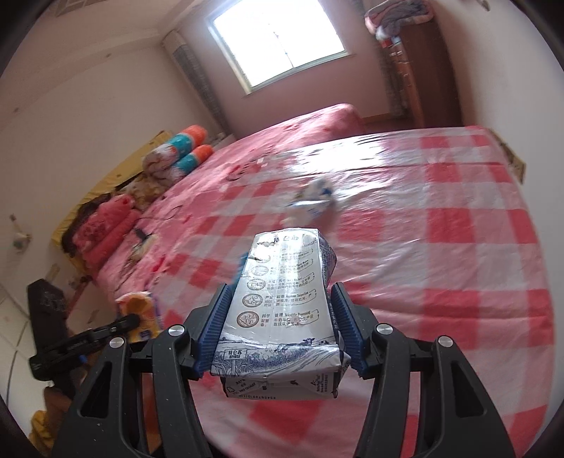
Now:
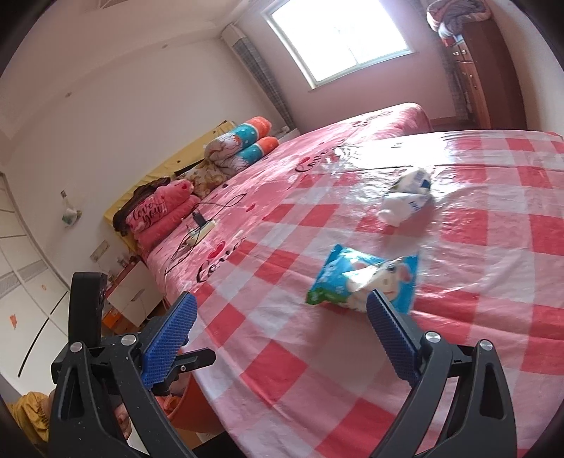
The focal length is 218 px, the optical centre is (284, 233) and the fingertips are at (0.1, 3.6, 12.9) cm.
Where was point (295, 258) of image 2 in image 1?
[218, 265]
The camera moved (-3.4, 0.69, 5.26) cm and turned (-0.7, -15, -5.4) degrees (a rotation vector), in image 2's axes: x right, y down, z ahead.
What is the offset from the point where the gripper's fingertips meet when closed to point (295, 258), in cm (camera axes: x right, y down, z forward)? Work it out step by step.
Match in image 1: (218, 265)
Lens distortion: too large to triangulate
Estimated depth ≈ 30.0 cm
Right of the camera = (x − centre x) × depth ÷ focal length = (295 − 284) × 30.0 ÷ 218 = 1.5 cm
Down from the camera = (y − centre y) × depth ÷ focal length = (258 − 233) × 30.0 ÷ 218 = 3.4 cm
Offset = (right, down, depth) − fingertips = (1.5, 3.4, 30.0) − (0.1, 3.6, 12.9) = (1.4, -0.2, 17.1) cm
If I closed now, would that point be between the fingertips? no
